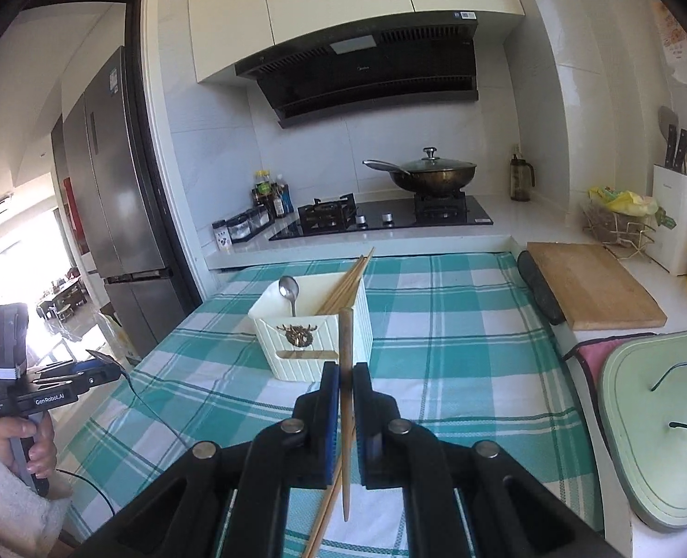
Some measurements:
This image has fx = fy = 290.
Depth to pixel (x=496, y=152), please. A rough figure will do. 104 centimetres
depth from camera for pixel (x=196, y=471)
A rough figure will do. 5 centimetres
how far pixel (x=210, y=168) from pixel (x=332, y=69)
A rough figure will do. 63 centimetres
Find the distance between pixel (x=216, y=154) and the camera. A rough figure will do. 103 centimetres
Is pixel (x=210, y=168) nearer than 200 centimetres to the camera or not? yes
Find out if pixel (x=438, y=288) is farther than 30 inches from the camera no
